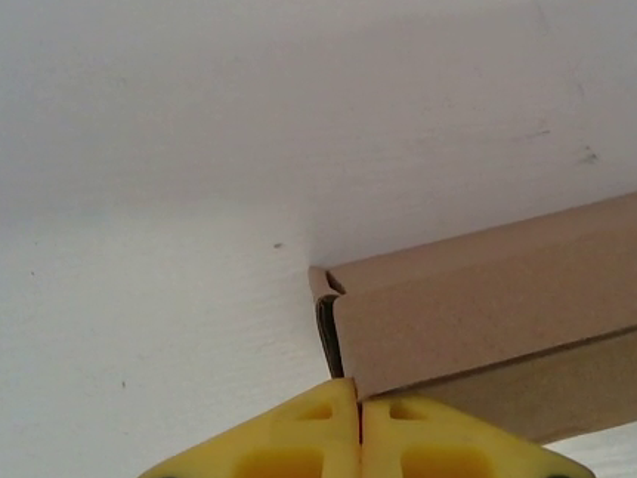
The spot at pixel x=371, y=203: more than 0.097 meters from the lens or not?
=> Yes.
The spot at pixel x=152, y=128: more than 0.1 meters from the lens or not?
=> Yes.
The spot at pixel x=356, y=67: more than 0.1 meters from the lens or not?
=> Yes.
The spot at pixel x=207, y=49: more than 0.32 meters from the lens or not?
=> No.
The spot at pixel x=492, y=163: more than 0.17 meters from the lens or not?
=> Yes.
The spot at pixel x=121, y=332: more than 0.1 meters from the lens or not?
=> Yes.
